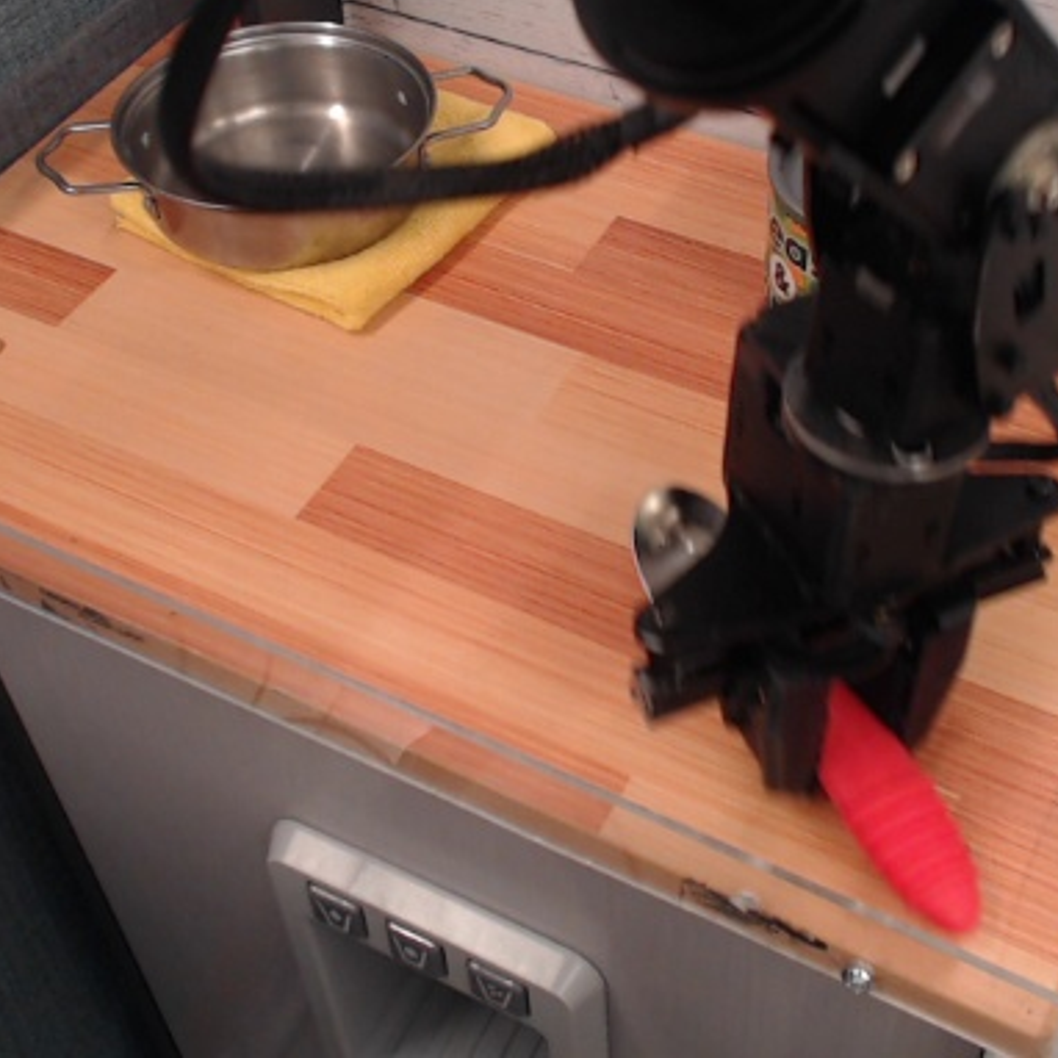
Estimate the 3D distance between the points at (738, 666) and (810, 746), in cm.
3.2
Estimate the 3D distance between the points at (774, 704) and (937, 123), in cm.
15.1
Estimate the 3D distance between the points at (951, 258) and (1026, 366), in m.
0.024
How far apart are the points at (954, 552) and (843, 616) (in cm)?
2.8
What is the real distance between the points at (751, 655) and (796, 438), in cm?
5.0
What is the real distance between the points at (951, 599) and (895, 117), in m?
0.150
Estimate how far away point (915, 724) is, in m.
0.390
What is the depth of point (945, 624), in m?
0.365
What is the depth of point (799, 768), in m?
0.378
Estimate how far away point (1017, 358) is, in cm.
30.1
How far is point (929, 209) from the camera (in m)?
0.261
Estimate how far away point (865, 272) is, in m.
0.299
